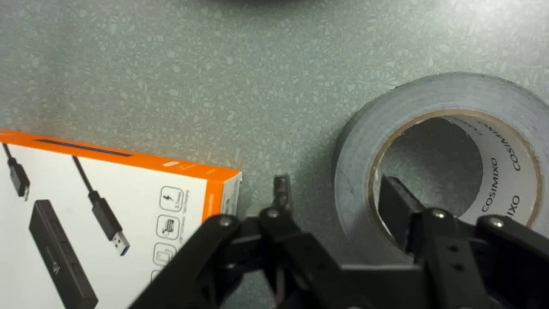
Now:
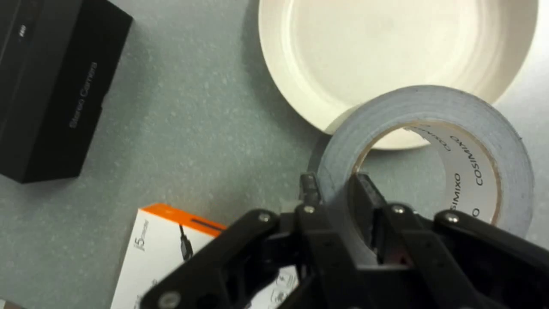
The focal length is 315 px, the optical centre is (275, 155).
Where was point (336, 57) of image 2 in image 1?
out of view
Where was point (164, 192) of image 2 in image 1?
[7, 114]
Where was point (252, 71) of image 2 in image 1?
out of view
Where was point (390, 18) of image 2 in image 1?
out of view
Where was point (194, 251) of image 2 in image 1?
[33, 183]
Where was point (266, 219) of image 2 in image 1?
on the gripper
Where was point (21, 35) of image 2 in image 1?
out of view
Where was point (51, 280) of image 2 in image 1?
out of view
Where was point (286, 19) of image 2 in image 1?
out of view
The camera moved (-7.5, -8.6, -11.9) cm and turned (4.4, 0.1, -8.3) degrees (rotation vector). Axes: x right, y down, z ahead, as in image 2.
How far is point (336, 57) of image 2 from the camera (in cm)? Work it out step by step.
In image 1: out of view, so can't triangulate
Estimated depth ≈ 33.1 cm
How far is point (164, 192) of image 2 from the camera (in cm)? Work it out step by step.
In image 1: (7, 114)
Lens distortion: small
With the camera's turn undone = (7, 114) rotated by (-4.4, -0.1, 8.3) degrees = (16, 100)
Disparity in x = 16 - 164 = -148 px
Pixels from centre = 16 - 275 = -259 px
Depth = (focal length · move right - pixels from centre · move ahead) / disparity = (315 · (-7.5) - (-259) · (-11.9)) / (-148) = (-2362.5 - 3082.1) / (-148) = -5444.6 / (-148) = 36.8 cm
